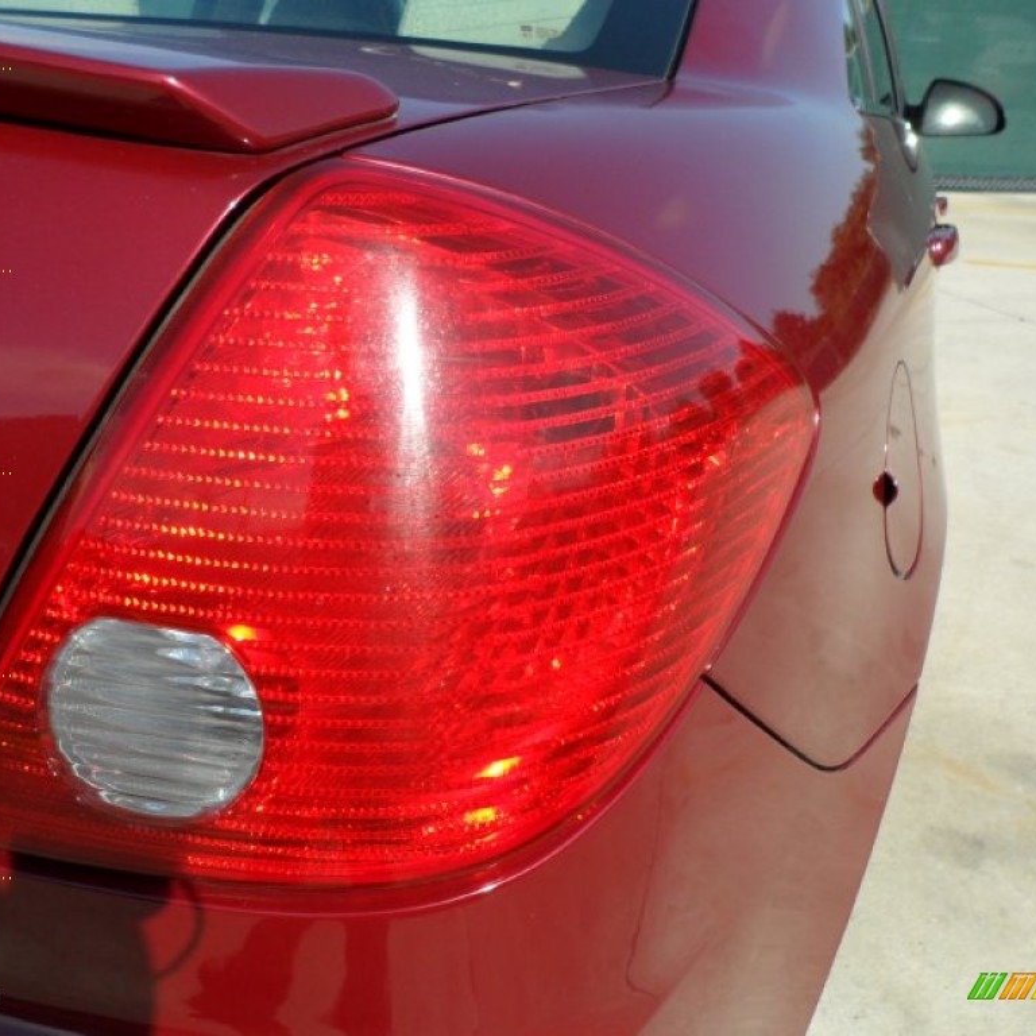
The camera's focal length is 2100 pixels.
(1) Find the depth of the clear reverse light lens at <153, 718>. A rough figure will do.
Solution: 850 mm
(2) From this vantage point, how far off is the red taillight lens at <401, 534>? A rough figure will do.
Solution: 844 mm
(3) Q: distance between the red taillight lens at <401, 534> and the clear reverse light lens at <153, 718>? A rough figure will do.
Solution: 125 mm
(4) How far from the camera would you say the spot at pixel <524, 203> is? A rough figure will do.
Solution: 889 mm
